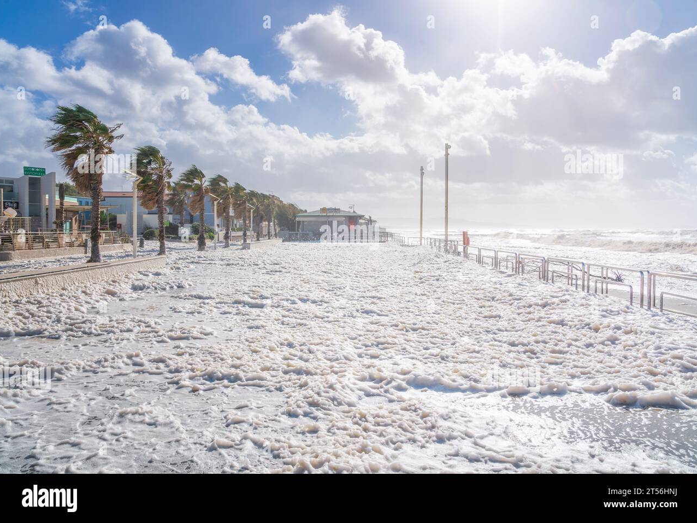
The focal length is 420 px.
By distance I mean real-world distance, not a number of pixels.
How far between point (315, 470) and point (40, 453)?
2.28 m

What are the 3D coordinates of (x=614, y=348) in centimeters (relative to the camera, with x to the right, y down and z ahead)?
(433, 143, 679)

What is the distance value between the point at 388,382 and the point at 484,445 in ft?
5.86

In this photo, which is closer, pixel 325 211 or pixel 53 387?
pixel 53 387

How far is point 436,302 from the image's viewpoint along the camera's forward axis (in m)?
11.1

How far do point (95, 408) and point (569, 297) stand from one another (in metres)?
10.2

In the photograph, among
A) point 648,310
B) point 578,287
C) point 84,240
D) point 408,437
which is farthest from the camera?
point 84,240

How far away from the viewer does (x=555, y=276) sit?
16.5m

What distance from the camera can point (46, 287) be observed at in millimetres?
10958

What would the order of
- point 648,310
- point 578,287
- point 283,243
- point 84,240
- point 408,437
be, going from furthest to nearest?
point 283,243 > point 84,240 > point 578,287 > point 648,310 > point 408,437

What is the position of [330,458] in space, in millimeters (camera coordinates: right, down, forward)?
(-149, 1600, 3393)

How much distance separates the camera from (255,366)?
579cm

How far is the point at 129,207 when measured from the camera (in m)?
60.4

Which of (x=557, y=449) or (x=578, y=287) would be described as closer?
(x=557, y=449)

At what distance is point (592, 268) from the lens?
77.0ft

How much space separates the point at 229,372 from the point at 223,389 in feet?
1.68

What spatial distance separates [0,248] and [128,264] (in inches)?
408

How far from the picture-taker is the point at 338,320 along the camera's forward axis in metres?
8.91

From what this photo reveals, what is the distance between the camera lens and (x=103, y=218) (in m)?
47.3

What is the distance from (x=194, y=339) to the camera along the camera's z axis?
7331mm

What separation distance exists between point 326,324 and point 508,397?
14.2 feet

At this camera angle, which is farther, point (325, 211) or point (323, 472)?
point (325, 211)

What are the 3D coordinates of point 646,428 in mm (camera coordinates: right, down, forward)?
(2933, 1640, 4098)
